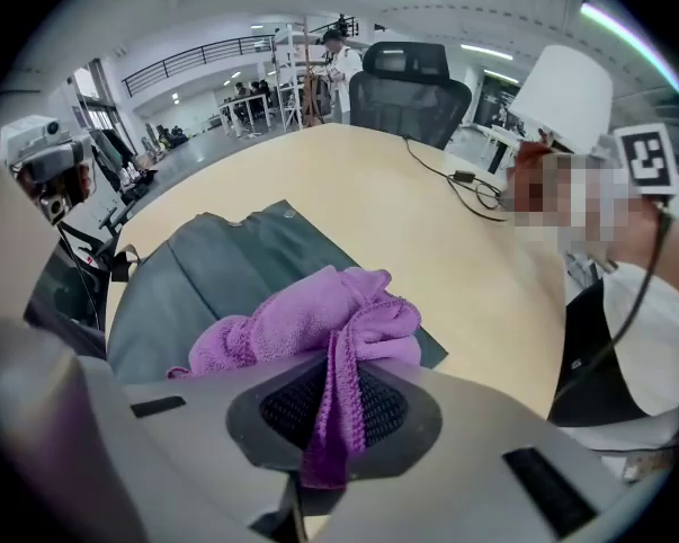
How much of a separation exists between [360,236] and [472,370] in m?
0.21

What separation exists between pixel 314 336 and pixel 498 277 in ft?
0.87

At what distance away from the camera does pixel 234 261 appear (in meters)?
0.17

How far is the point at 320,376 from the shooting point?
0.301ft

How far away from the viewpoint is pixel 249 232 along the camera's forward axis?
211 mm

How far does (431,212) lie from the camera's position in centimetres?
27.0

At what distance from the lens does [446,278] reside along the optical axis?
0.643 ft

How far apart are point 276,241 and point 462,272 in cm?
25.2

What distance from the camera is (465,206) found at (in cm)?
28.4

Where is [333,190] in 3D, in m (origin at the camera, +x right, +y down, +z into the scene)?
(-0.011, -0.154, 0.306)

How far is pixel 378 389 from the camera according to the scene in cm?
7.3

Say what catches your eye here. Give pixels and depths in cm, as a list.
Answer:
- purple cloth (312, 315): 10.8 cm
- backpack (198, 284): 15.0 cm

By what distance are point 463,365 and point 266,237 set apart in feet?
0.91

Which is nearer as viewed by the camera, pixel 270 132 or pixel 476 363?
pixel 476 363

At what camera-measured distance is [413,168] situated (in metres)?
0.37

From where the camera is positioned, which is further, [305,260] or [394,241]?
[394,241]

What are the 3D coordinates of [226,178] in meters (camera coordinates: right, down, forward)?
(-0.309, -0.254, 0.381)
